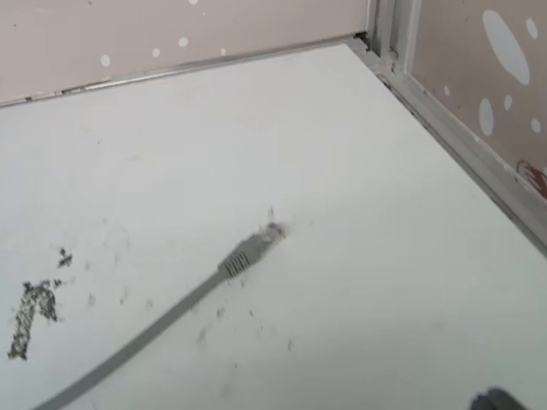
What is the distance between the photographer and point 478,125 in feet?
1.458

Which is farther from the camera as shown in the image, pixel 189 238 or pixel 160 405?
pixel 189 238

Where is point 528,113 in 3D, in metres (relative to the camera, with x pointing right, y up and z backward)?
(0.189, 0.067, -0.385)

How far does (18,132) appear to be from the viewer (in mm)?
388

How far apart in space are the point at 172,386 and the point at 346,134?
213 millimetres

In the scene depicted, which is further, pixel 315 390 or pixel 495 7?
pixel 495 7

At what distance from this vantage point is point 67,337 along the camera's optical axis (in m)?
0.263

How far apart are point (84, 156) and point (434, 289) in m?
0.257

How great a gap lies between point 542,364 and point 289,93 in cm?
25.6

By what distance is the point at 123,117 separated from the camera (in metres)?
0.401

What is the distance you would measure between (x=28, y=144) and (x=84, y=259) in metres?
0.135

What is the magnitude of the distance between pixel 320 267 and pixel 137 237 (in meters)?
0.114

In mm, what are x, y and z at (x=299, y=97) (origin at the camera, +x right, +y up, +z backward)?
(21, 87, -418)

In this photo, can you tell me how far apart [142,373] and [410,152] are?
229 millimetres

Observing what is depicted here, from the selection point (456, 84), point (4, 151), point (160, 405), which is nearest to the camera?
point (160, 405)

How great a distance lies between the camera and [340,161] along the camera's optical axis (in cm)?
36.1

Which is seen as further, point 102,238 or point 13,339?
point 102,238

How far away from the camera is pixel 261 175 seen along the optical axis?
0.352 meters

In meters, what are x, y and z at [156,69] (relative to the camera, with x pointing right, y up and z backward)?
(-0.120, 0.131, -0.488)

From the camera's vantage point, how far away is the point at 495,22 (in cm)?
38.8

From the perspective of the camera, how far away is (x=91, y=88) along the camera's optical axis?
0.474 metres

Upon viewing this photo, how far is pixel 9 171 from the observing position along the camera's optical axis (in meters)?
0.356

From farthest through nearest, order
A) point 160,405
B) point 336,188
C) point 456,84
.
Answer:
point 456,84 → point 336,188 → point 160,405
